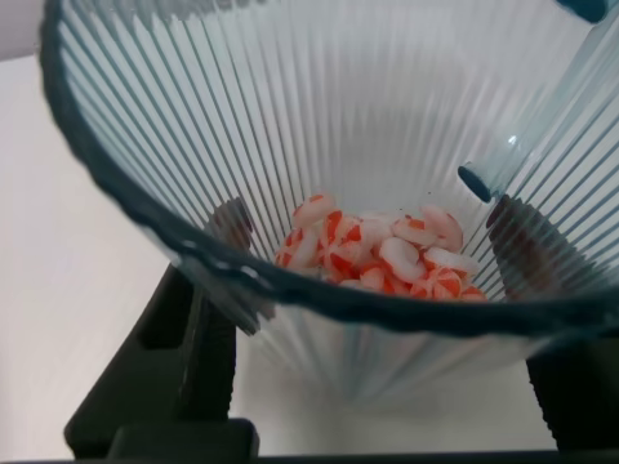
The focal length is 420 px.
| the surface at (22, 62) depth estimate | 0.227 m |
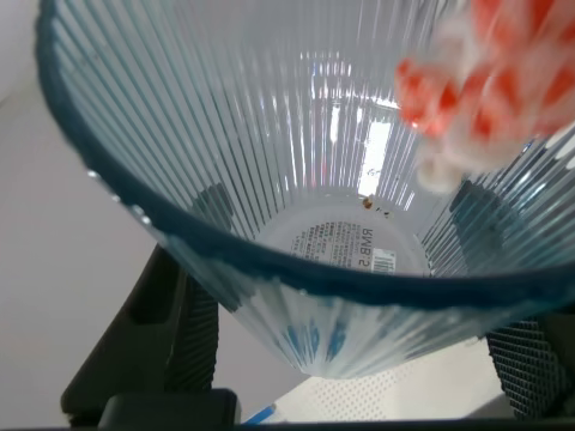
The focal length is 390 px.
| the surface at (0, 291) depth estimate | 0.467 m |
